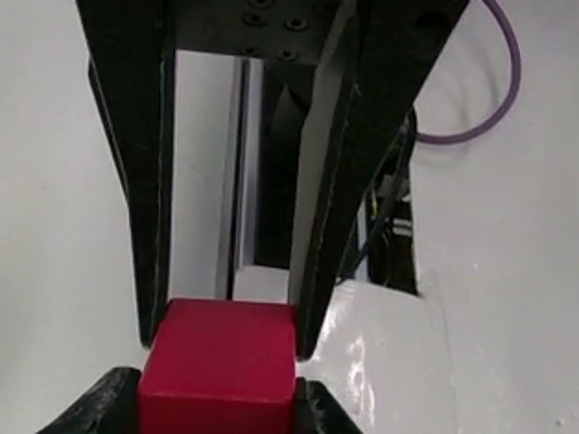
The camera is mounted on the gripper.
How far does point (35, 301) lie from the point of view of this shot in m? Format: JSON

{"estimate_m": 0.429}

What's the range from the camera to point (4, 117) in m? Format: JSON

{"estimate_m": 0.495}

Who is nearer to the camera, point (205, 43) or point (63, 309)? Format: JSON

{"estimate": "point (205, 43)"}

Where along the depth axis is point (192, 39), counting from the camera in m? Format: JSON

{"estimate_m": 0.189}

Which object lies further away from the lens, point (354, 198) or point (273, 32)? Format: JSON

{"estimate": "point (273, 32)"}

